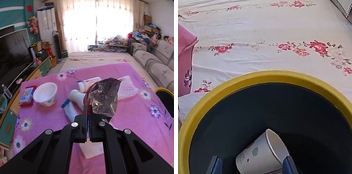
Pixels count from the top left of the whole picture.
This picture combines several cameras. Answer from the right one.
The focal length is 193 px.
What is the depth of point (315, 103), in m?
0.27
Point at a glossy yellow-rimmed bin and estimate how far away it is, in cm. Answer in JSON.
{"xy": [190, 135], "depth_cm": 23.5}
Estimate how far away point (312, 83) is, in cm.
25.8
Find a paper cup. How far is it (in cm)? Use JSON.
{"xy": [262, 155], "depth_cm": 32.7}
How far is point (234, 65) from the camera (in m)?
1.02
